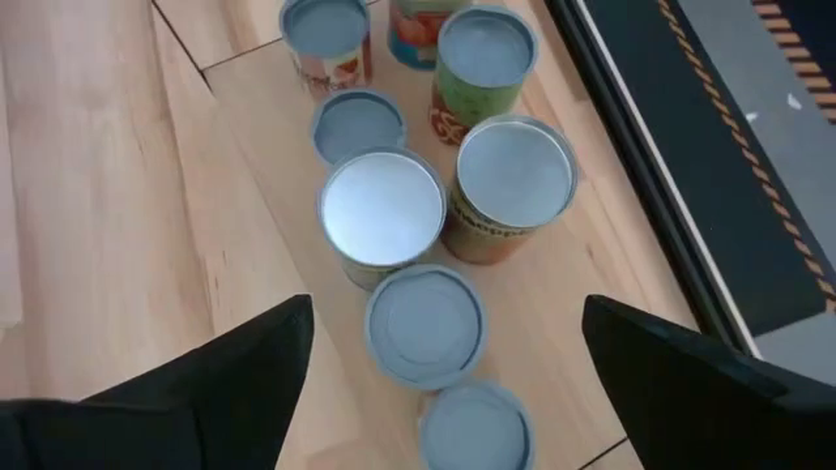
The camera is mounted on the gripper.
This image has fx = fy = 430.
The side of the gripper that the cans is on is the left.
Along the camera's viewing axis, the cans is 0.22 m out.
